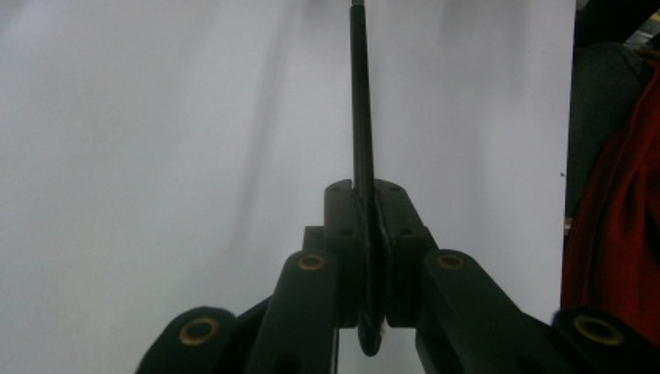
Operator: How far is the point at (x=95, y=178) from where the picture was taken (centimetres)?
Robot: It's roughly 15.0 cm from the lens.
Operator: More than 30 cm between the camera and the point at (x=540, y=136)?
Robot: No.
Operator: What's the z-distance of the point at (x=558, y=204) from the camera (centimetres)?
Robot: Around 17.1 cm.
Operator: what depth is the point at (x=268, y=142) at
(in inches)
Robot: About 6.5 in.
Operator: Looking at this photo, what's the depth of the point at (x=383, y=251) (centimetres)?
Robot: 8.3 cm from the camera.
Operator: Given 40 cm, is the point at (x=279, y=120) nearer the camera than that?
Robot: Yes.
